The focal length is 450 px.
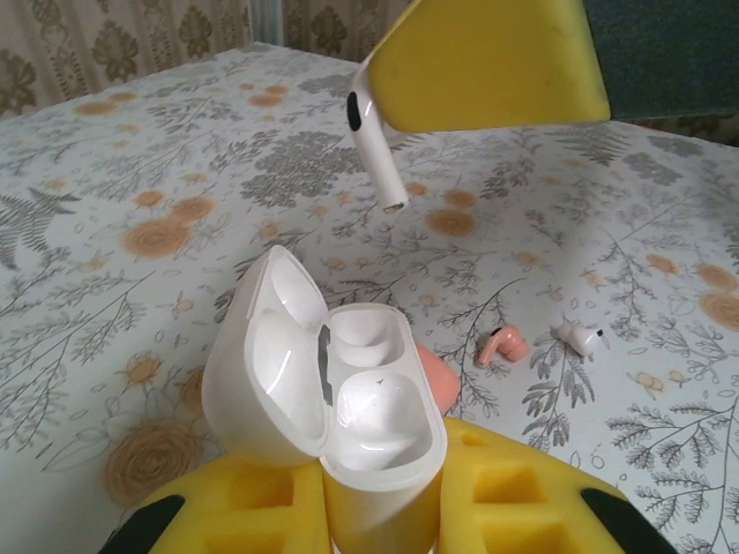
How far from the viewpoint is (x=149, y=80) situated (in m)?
0.563

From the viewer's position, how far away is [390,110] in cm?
8.6

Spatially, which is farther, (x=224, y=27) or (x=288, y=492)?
(x=224, y=27)

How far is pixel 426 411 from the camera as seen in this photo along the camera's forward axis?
7.7cm

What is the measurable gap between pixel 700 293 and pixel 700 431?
0.126 m

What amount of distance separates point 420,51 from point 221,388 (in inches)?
2.50

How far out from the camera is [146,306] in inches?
10.52

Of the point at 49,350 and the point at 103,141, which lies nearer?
the point at 49,350

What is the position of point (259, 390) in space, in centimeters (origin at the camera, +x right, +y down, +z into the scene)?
(-1.5, 1.5, 5.9)

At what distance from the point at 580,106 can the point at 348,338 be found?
2.64 inches

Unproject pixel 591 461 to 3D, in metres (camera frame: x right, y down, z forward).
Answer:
(0.104, 0.087, 0.212)

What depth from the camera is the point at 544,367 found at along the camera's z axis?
0.255 metres

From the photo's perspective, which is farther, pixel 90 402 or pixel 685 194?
pixel 685 194

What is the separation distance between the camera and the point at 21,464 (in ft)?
0.628

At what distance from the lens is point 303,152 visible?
437mm

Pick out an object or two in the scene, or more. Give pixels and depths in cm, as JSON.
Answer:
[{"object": "table", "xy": [117, 230], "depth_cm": 32.2}, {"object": "loose white earbud", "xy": [581, 337], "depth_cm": 25.8}, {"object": "pink earbud", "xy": [502, 343], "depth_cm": 25.3}, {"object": "open white charging case", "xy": [335, 398], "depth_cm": 7.9}]

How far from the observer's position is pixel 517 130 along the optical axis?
0.522 m

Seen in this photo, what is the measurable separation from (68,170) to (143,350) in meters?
0.234
